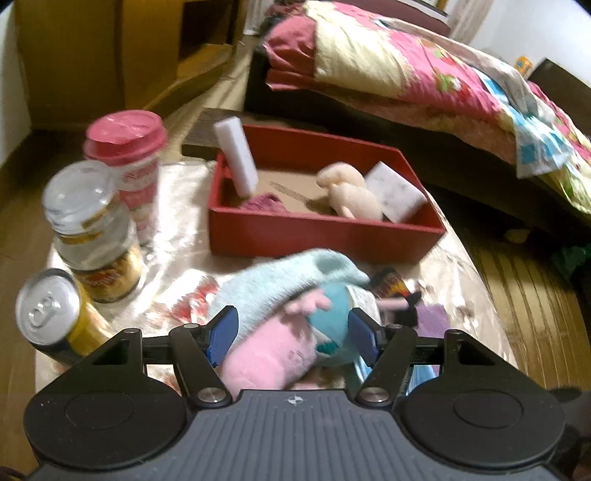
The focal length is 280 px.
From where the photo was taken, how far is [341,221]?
27.7 centimetres

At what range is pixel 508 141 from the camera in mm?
518

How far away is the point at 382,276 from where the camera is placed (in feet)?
1.007

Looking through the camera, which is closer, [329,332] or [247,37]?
[329,332]

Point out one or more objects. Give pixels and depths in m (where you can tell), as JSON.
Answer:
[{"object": "glass jar", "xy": [92, 229]}, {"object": "red box", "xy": [325, 232], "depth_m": 0.289}, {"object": "floral quilt", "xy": [424, 66], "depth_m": 0.443}, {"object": "yellow can", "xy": [55, 315]}, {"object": "magenta cloth", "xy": [264, 204]}, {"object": "light blue sock", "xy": [280, 281], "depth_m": 0.199}]

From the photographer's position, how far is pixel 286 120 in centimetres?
53.3

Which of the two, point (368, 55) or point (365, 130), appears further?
point (365, 130)

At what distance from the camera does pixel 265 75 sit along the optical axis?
46.4 centimetres

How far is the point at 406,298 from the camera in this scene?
25.2 cm

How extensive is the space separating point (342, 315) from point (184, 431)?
0.580 ft

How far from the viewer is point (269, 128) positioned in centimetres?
37.3

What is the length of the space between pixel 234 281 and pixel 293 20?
2.054 ft

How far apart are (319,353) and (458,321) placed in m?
0.234

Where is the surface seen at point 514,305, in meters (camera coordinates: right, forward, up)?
(0.782, 0.738, -0.201)

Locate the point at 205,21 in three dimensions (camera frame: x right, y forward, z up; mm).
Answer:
(-472, 1025, 1192)

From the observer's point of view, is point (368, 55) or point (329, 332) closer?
point (329, 332)

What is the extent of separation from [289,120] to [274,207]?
324 mm

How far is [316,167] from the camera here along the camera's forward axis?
16.95 inches
